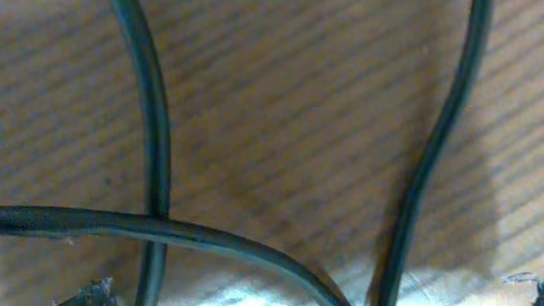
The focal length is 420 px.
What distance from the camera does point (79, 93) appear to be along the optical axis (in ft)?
0.307

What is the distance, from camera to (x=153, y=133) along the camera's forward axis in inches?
3.70

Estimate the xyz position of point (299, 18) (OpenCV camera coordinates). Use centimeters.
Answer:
(0.6, -2.9, 9.3)

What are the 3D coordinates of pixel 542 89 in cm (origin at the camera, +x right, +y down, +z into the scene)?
(6.6, -1.6, 9.7)

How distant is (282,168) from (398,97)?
3.2cm

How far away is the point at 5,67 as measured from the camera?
0.092 metres

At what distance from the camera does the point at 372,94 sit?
0.096m

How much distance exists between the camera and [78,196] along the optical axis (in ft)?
0.317

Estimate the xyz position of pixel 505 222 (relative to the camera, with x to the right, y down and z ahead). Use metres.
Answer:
(0.060, 0.018, 0.102)

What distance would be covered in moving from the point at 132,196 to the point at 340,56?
2.22 inches

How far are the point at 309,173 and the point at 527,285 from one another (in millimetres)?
67

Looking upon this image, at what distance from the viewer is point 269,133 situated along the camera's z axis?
9.6 centimetres

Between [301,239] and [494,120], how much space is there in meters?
0.055

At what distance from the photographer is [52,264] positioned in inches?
3.87

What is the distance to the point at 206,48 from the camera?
93 mm

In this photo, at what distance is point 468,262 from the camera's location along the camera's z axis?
0.103m

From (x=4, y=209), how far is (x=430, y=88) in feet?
0.323

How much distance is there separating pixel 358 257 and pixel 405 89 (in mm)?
42
